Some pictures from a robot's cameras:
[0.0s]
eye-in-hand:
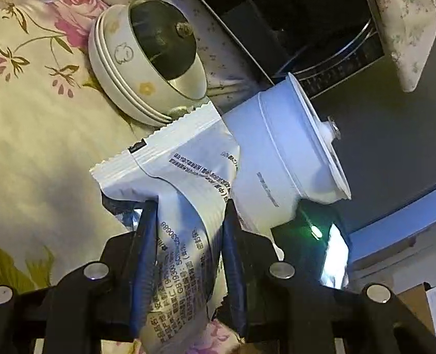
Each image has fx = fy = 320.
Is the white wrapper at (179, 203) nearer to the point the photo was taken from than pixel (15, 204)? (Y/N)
Y
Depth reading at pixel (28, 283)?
17.9 centimeters
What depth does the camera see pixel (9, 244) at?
17.7 centimeters
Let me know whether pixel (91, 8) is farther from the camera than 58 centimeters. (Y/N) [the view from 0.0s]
N
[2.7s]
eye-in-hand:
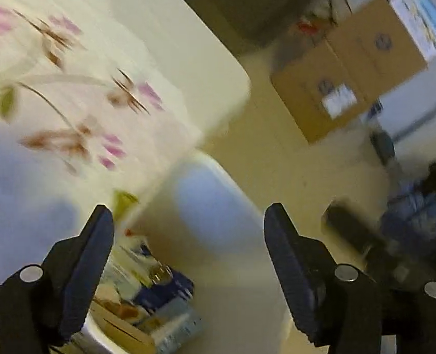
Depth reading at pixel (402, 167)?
235.5 centimeters
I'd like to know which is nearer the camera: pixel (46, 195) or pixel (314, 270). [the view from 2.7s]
Pixel (314, 270)
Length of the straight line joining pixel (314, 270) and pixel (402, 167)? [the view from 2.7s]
274.0 centimeters
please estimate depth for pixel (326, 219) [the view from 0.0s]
19.2 centimeters
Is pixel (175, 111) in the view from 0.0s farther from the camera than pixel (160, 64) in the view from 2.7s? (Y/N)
Y
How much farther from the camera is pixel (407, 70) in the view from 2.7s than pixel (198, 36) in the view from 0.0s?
47.3 centimeters
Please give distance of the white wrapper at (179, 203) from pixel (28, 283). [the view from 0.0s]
14.1 centimeters
